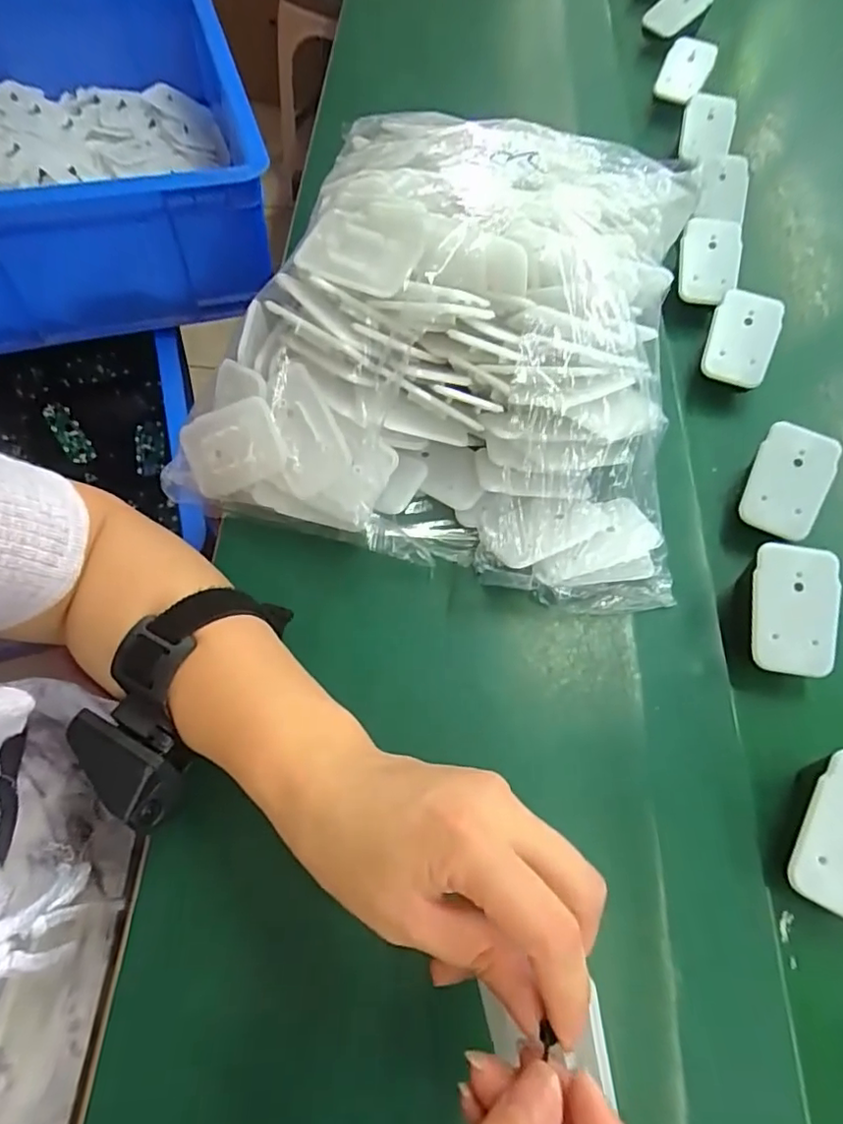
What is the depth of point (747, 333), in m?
0.400
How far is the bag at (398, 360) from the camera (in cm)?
35.2
